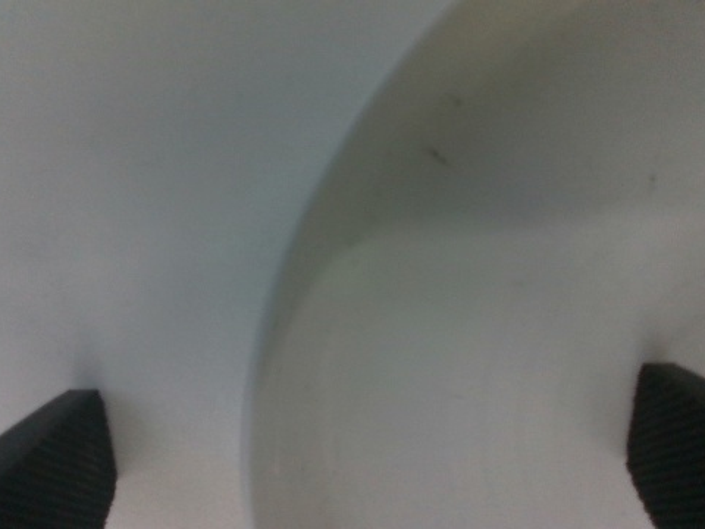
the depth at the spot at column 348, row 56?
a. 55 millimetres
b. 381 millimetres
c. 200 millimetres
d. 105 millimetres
d
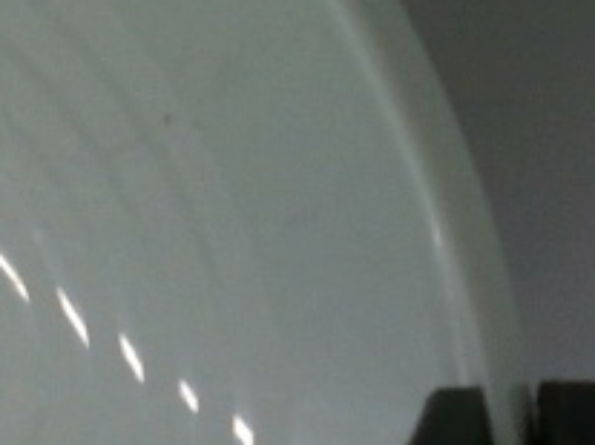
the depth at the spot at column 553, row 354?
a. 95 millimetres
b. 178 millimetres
b
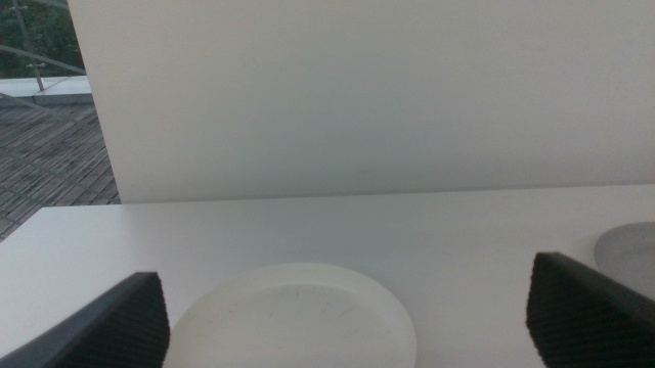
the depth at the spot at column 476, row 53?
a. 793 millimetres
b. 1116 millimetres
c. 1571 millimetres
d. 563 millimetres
d
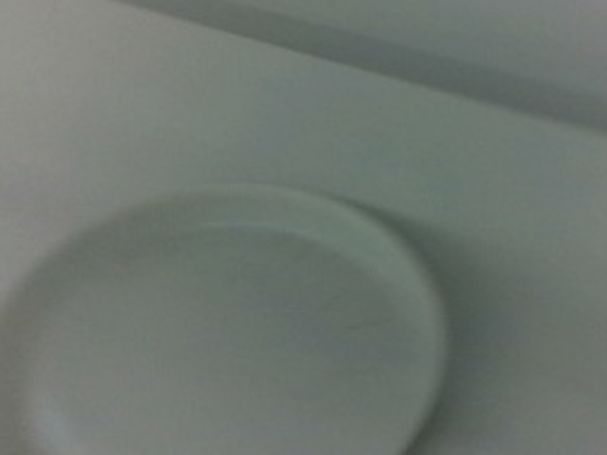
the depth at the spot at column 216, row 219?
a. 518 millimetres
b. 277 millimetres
a
